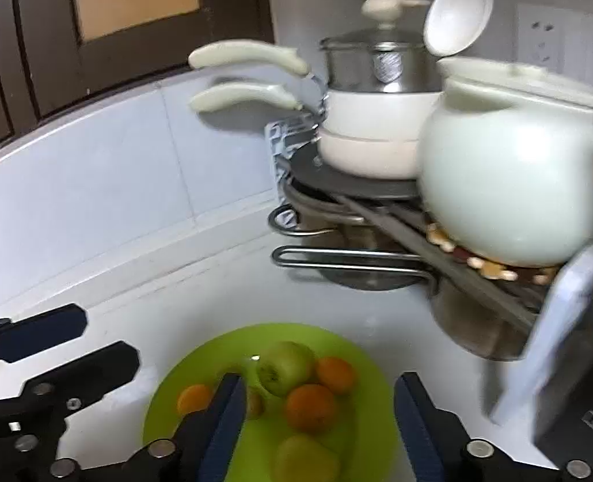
pixel (x=145, y=101) observed depth (inches) = 14.9
distance from camera to pixel (x=523, y=9) (inches) = 10.4
pixel (x=345, y=218) distance to camera (inches) = 13.3
pixel (x=168, y=457) or pixel (x=472, y=374) farther away = pixel (x=472, y=374)
pixel (x=333, y=163) z distance from camera (inches) = 14.3
